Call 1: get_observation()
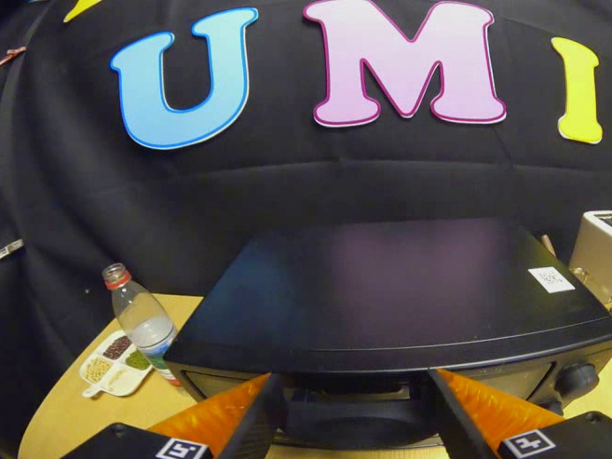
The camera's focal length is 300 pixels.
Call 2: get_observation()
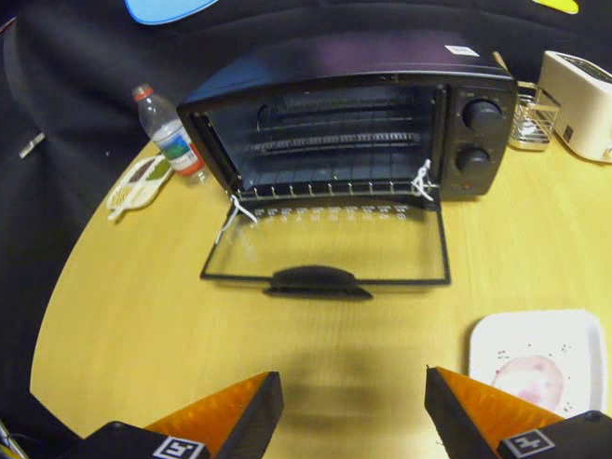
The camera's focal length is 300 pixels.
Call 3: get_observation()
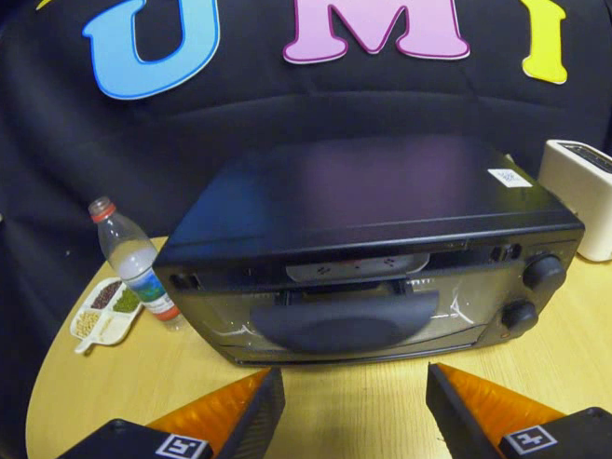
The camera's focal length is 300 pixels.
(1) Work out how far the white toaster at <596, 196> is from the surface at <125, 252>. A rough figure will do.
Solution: ~0.64 m
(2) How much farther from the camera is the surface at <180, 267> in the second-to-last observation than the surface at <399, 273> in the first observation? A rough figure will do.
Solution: 0.17 m
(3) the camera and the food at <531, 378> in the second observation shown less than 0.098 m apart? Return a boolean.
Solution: false
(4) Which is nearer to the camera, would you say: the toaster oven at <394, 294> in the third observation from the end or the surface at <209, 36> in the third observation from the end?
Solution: the toaster oven at <394, 294> in the third observation from the end
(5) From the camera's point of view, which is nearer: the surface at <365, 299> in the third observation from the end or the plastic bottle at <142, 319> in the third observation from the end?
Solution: the surface at <365, 299> in the third observation from the end
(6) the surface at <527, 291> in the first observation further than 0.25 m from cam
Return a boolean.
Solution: false
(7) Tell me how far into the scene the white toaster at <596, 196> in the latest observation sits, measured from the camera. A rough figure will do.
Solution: ~0.29 m
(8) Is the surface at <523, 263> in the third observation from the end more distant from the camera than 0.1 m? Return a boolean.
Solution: true
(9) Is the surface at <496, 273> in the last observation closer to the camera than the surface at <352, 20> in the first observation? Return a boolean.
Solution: true
